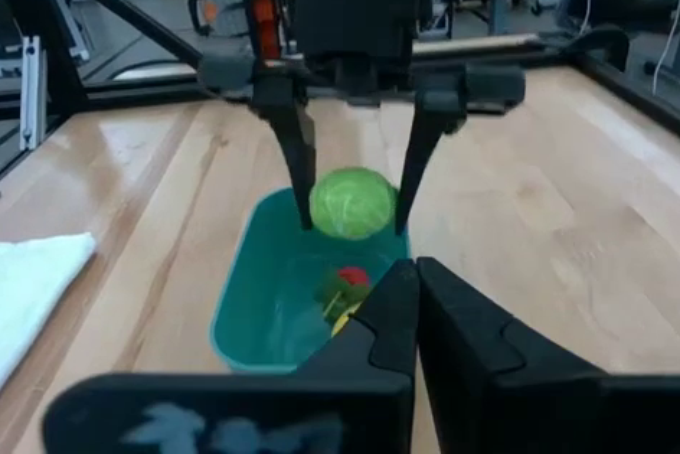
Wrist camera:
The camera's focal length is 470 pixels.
Measure the width of the green ball from the image.

47 mm

Could you estimate how far the green ball is from the camera?

257 mm

